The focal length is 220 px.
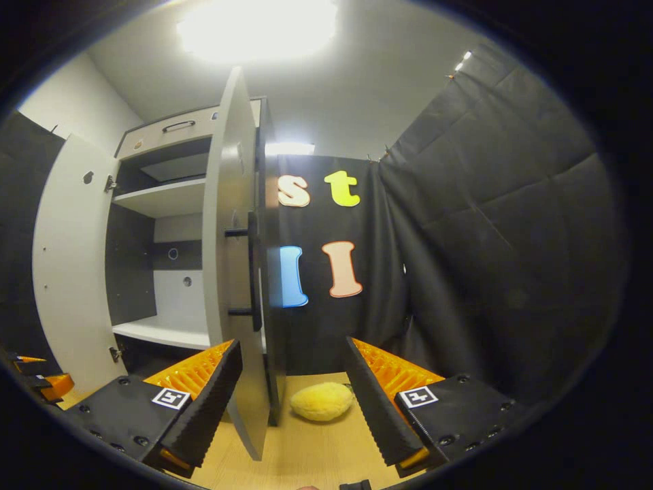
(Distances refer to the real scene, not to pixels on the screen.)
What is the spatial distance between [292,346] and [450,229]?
0.93 metres

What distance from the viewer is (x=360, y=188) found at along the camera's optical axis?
4.261 feet

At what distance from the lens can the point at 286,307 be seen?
3.214ft

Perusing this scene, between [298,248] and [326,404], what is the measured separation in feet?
2.45

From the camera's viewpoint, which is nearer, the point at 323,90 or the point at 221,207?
the point at 221,207

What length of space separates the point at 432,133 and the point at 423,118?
0.13 meters

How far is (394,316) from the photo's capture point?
1.05 m

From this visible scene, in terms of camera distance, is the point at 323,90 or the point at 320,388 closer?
the point at 320,388

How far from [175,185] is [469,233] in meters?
0.99

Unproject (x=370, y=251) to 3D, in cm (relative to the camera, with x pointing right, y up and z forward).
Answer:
(23.8, -3.9, 116.3)

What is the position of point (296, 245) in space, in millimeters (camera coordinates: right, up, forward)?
(-144, -2, 1062)

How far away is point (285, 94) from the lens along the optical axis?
5.001 feet

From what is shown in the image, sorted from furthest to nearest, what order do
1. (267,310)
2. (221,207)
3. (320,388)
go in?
(320,388) > (267,310) > (221,207)

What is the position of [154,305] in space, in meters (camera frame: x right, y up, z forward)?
(-0.656, -0.272, 0.624)

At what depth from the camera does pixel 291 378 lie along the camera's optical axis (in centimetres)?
90.2

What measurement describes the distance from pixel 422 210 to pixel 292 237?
656mm

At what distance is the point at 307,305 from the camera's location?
3.304ft

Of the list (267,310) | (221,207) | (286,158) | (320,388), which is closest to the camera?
(221,207)

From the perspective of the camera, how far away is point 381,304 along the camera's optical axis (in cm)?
106.9

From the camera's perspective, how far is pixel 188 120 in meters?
0.48

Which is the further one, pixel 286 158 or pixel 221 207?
pixel 286 158

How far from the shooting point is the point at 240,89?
0.910 ft

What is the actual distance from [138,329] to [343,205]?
1.16m
